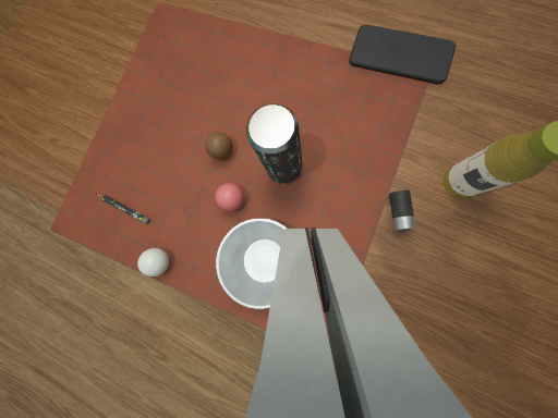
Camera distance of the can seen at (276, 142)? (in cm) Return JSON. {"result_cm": 24.9}
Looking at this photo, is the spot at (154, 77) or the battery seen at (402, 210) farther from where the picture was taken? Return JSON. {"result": "spot at (154, 77)"}
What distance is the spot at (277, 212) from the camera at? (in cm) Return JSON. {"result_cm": 37.5}
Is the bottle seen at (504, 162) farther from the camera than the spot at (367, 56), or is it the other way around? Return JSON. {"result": "spot at (367, 56)"}
